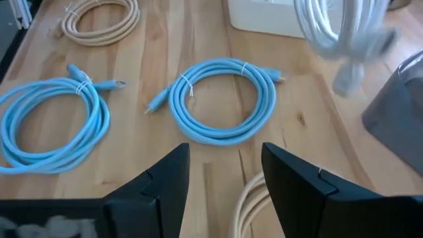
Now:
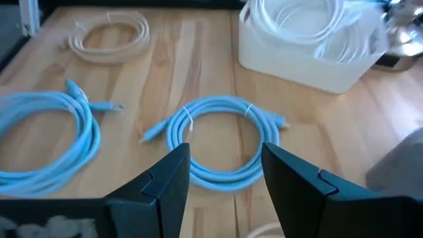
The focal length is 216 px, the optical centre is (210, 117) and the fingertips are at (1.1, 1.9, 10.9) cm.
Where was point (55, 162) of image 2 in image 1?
[72, 140]
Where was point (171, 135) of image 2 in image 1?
[174, 102]
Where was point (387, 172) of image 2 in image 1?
[383, 111]
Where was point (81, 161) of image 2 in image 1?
[96, 136]
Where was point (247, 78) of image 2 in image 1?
[240, 38]
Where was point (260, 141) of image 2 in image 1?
[258, 98]
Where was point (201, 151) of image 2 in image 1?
[204, 112]
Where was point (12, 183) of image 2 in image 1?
[37, 162]
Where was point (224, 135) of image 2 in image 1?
[223, 95]
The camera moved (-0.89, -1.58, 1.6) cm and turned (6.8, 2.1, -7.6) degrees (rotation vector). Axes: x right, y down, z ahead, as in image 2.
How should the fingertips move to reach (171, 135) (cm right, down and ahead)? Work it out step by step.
In image 1: (174, 102)
Lens distortion: small
With the camera's turn undone = (174, 102) rotated by (-6.8, -2.1, 7.6) degrees = (167, 122)
Shift in y = 122 - 135 = -13 px
Pixels from centre = 122 - 117 = 5 px
Depth = (focal length × move down - pixels from centre × move ahead) / shift = (216 × (-1.58) - 5 × 1.6) / (-13) = (-341.28 - 8) / (-13) = -349.28 / (-13) = 26.9 cm
Right of the camera = (x - centre x) × depth / focal length = (171 - 210) × 26.9 / 216 = -4.9 cm
Down from the camera = (y - centre y) × depth / focal length = (135 - 117) × 26.9 / 216 = 2.2 cm
Offset = (right, down, depth) - fingertips = (-4.9, 2.2, 26.9) - (1.1, 1.9, 10.9) = (-6.0, 0.3, 16.0) cm
Between the fingers? no
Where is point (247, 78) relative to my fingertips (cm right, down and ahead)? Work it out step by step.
In image 1: (240, 38)
Lens distortion: small
With the camera's turn undone = (240, 38) rotated by (-6.8, -2.1, 7.6) degrees = (239, 70)
Shift in x = 239 - 247 = -8 px, too small to triangulate
Estimated depth ≈ 34.5 cm
Right of the camera = (x - centre x) × depth / focal length = (247 - 210) × 34.5 / 216 = 5.9 cm
Down from the camera = (y - centre y) × depth / focal length = (78 - 117) × 34.5 / 216 = -6.2 cm
Offset = (right, down, depth) - fingertips = (5.9, -6.2, 34.5) - (1.1, 1.9, 10.9) = (4.8, -8.1, 23.6) cm
Between the fingers? no
